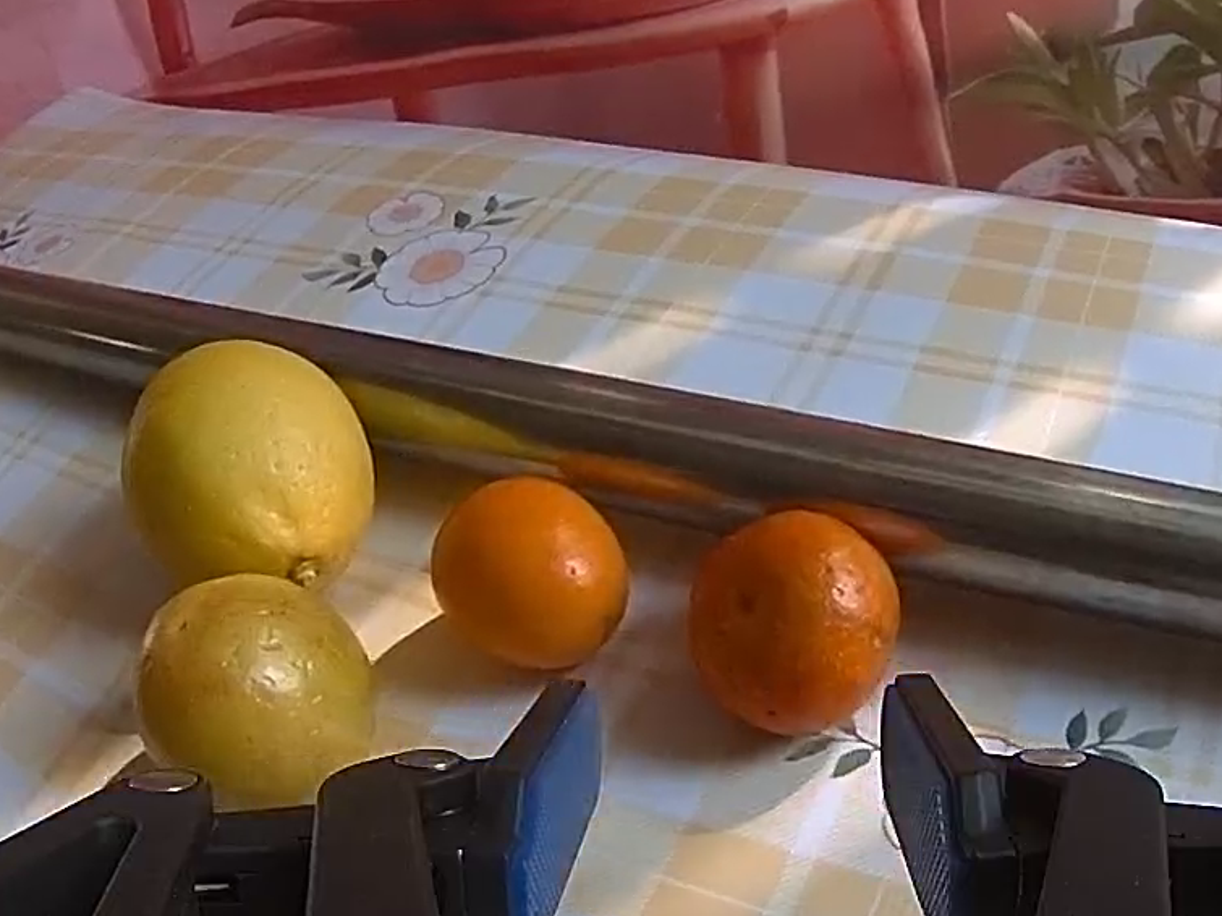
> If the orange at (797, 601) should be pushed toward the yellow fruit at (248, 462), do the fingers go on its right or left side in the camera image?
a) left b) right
b
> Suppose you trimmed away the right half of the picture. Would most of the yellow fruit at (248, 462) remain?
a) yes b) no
a
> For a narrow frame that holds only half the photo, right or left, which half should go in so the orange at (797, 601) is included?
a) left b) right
b
